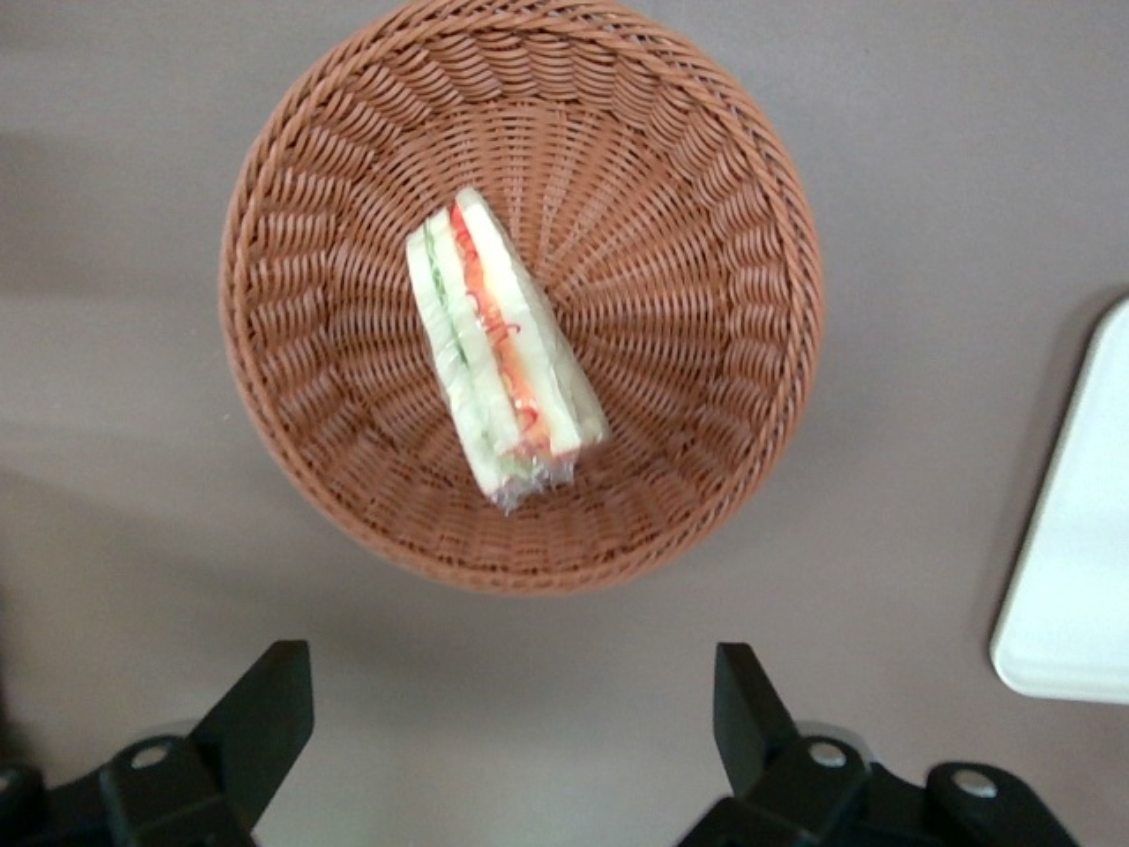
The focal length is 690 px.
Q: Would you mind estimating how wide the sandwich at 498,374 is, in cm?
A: About 5.8 cm.
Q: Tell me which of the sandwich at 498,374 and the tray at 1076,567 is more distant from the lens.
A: The tray is farther.
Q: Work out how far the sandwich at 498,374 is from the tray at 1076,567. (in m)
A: approx 0.386 m
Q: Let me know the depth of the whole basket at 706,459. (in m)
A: I'd estimate 0.371 m.
